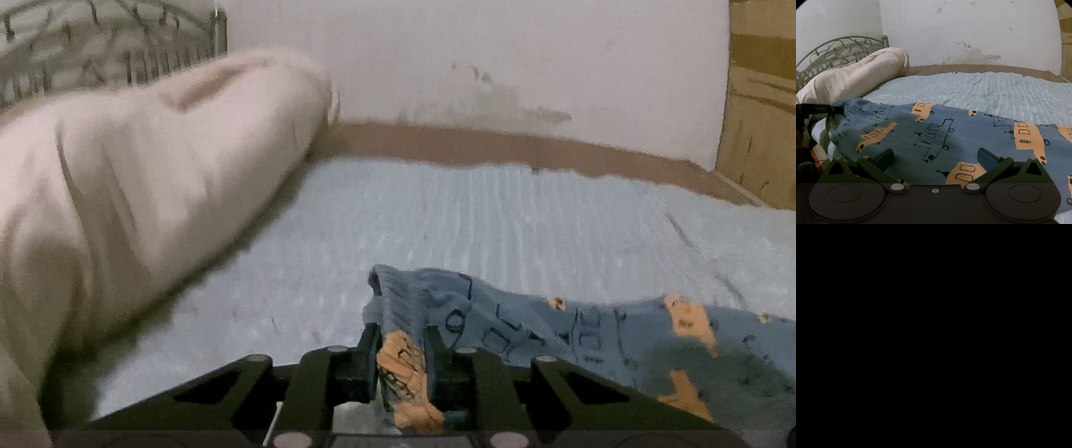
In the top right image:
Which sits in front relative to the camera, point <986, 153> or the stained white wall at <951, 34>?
point <986, 153>
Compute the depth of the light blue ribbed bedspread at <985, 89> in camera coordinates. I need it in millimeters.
389
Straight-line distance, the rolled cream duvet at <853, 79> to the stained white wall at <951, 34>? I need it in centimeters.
124.1
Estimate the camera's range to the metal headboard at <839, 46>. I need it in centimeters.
105.4
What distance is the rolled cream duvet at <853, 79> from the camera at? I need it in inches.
19.8
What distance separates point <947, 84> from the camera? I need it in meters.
0.500
